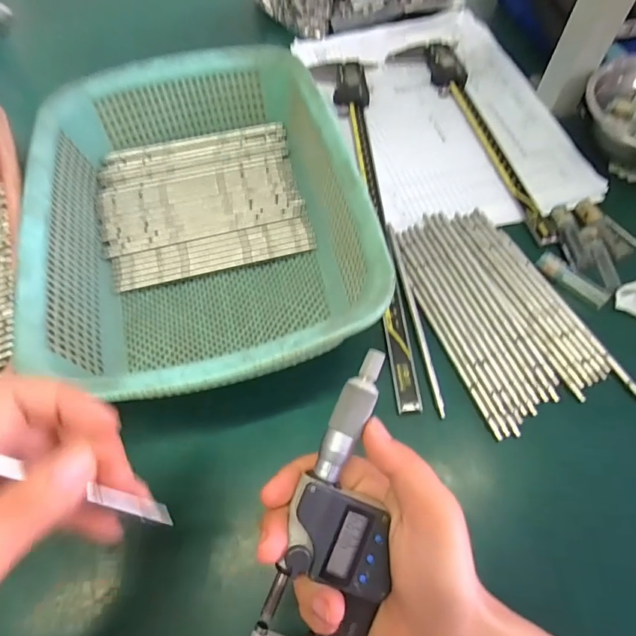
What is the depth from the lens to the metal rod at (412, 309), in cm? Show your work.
Edges: (388, 223), (444, 419)
Physical span parallel to the image plane ≈ 15.3 cm
Apparent span = √((444 - 388)² + (419 - 223)²) = 204 px
Focal length ≈ 440 px
Distance from the camera = focal length × physical span / apparent span = 440 × 15.3 / 204 = 33.0 cm
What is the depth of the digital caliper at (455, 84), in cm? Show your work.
Edges: (429, 44), (550, 245)
Physical span parallel to the image plane ≈ 22.3 cm
Apparent span = √((550 - 429)² + (245 - 44)²) = 235 px
Distance from the camera = focal length × physical span / apparent span = 440 × 22.3 / 235 = 41.8 cm
